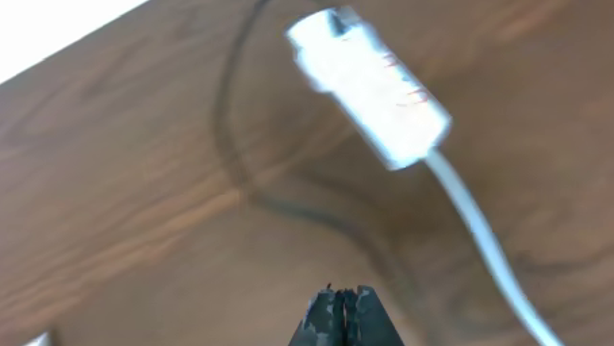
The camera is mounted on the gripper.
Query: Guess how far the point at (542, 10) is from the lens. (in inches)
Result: 17.6 in
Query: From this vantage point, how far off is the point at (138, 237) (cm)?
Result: 45.7 cm
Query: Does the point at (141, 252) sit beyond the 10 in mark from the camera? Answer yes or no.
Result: Yes
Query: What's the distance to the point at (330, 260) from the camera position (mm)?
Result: 392 mm
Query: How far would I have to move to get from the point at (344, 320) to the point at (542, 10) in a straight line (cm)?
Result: 48.3 cm
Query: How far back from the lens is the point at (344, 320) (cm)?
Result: 8.3 cm
